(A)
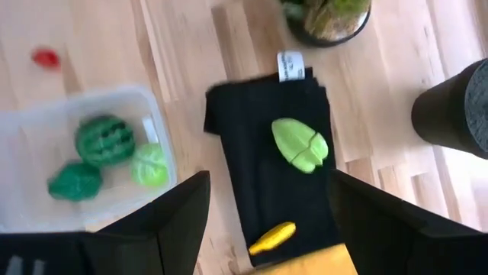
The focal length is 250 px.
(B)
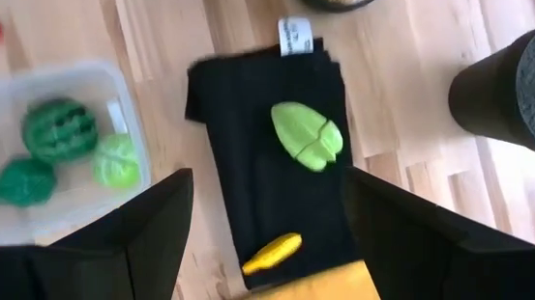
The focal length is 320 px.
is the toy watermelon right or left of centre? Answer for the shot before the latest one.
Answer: left
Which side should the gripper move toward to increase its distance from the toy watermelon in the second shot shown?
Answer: right
